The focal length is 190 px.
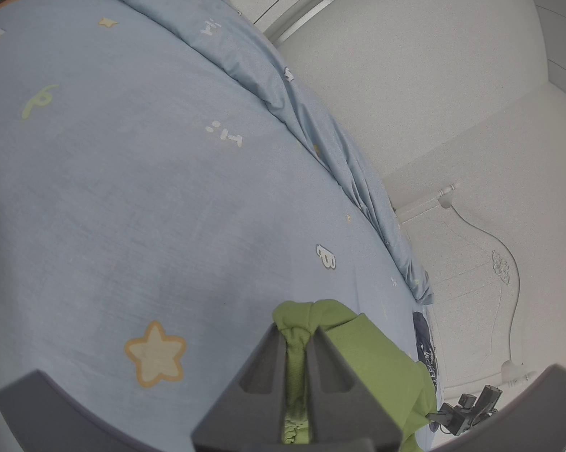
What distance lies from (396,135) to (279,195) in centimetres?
165.9

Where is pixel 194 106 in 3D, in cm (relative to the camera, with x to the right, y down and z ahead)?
(-11.2, -15.0, 19.6)

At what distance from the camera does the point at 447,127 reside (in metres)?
1.205

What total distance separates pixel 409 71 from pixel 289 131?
4.543ft

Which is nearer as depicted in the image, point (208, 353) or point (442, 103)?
point (208, 353)

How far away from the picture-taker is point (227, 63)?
11.38 inches

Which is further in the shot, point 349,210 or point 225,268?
point 349,210

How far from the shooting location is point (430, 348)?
18.36 inches

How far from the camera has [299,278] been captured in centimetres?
20.8

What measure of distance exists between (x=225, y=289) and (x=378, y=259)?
0.479 meters

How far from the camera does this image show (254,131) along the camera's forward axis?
10.94 inches

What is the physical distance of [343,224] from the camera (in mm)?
392

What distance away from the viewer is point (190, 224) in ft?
0.446

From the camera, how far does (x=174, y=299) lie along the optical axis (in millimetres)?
104

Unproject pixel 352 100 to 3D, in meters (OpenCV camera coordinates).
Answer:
(0.509, -0.930, 1.163)

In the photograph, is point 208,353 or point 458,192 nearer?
point 208,353

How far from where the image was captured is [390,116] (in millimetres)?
1227

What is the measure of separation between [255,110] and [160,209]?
0.951ft

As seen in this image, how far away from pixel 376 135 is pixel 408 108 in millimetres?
351

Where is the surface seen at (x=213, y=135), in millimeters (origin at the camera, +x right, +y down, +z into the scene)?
(-83, -107, 200)

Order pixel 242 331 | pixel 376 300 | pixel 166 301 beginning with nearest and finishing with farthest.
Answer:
pixel 166 301
pixel 242 331
pixel 376 300

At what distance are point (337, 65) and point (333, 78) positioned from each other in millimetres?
94

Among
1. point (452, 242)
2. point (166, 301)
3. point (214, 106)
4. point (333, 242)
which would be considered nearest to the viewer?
point (166, 301)
